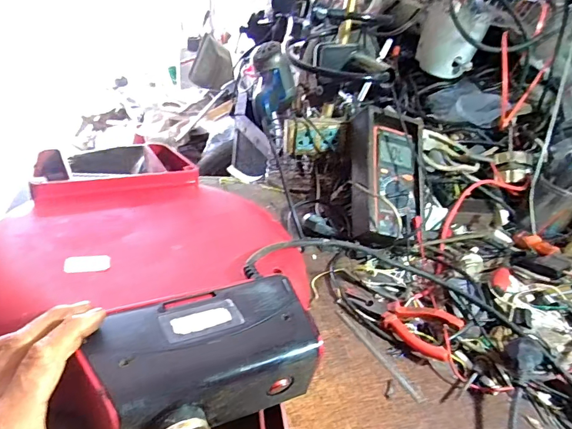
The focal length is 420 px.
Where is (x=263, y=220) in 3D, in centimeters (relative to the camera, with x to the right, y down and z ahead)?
(-2.7, 0.9, 49.5)

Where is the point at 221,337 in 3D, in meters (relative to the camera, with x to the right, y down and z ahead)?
(-0.045, 0.086, 0.283)

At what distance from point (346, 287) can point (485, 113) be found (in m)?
0.50

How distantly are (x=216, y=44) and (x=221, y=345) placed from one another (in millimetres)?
2295

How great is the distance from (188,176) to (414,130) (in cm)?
37.1

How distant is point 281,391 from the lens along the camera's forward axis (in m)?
0.30

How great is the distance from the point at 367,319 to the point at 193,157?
174.3 cm

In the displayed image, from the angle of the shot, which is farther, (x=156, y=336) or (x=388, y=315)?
(x=388, y=315)

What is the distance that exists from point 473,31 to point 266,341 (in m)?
0.88

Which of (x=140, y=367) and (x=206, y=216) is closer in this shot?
(x=140, y=367)

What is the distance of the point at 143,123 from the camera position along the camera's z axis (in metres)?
2.45

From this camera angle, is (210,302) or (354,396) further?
(354,396)

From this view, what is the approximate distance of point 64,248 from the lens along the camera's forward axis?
1.251 ft

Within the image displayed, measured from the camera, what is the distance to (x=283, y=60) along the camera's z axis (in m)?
0.67

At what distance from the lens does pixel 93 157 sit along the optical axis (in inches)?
84.58

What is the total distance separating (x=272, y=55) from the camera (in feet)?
2.18

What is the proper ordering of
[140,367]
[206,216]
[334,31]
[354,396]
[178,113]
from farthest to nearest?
1. [178,113]
2. [334,31]
3. [206,216]
4. [354,396]
5. [140,367]

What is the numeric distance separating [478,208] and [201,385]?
649 mm

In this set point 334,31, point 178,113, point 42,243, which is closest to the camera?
point 42,243

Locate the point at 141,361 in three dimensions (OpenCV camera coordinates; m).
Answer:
(-0.093, 0.095, 0.258)

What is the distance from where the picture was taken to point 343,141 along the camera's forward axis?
735 mm

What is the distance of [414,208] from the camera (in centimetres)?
65.9

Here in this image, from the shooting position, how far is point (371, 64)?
0.70m
